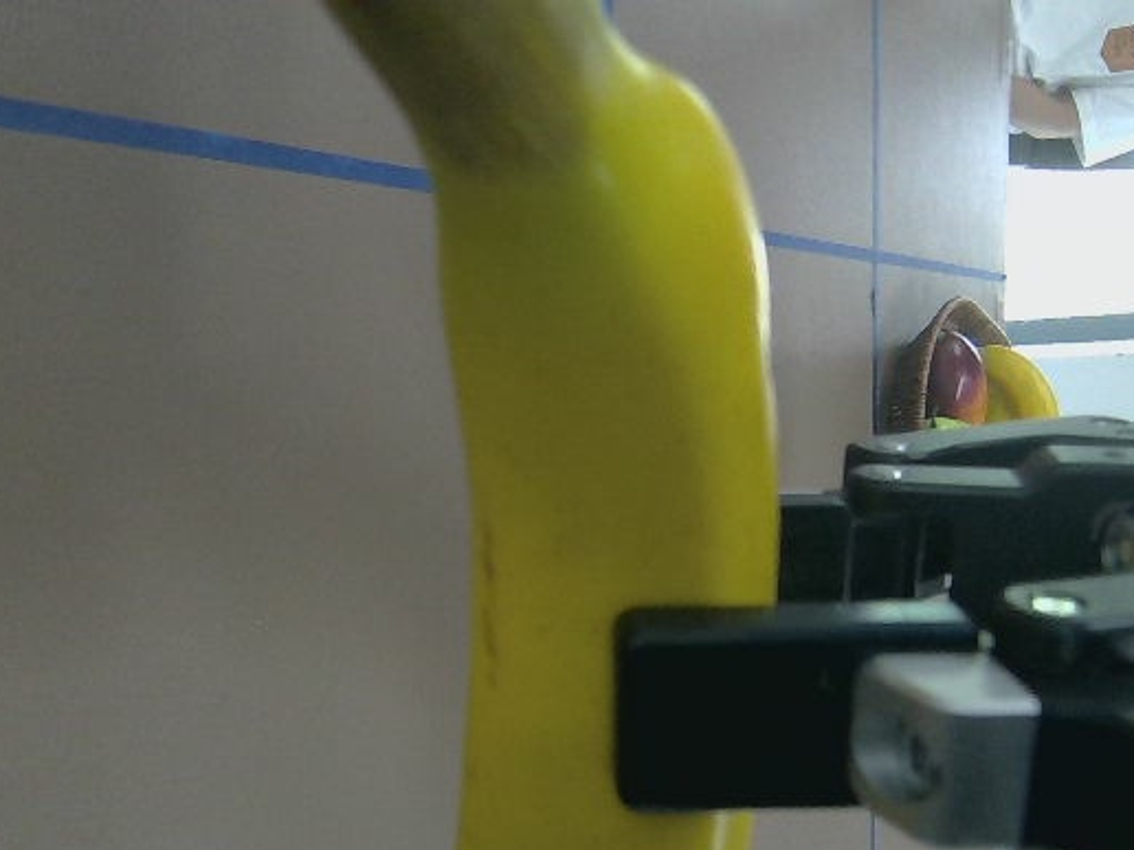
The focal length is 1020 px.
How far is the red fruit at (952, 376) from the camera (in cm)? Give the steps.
Real size ≈ 5.1 cm
Endpoints: (928, 376), (985, 376)
Apparent size = 985 - 928 = 57 px
Distance from the camera = focal length × real size / apparent size = 1020 × 5.1 / 57 = 91.3 cm
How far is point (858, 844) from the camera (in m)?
0.939
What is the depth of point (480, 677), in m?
0.118
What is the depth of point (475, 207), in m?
0.110
